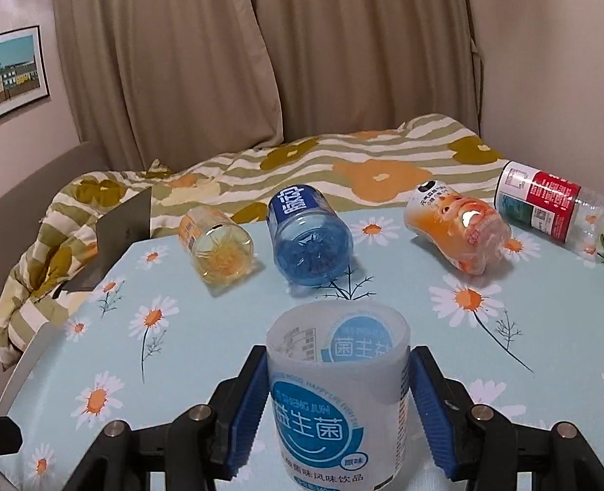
- Tell me if the white translucent cup located at column 338, row 399 is nearer to the camera than 3.6 centimeters. Write 1 for yes and 0 for no.
- 0
- Tell me if the flowered quilt located at column 338, row 162 is beyond 140 centimeters from the camera. Write 1 for yes and 0 for no.
- 0
- The spot at pixel column 245, row 143 or the daisy tablecloth located at column 559, row 385, which one's closer?
- the daisy tablecloth located at column 559, row 385
- Find the depth of the spot at pixel column 148, row 175. [centimetres]
- ~154.4 centimeters
- Next: depth of the spot at pixel column 541, row 196 minus depth of the spot at pixel column 549, row 355. [centimetres]
- ~8.5 centimeters
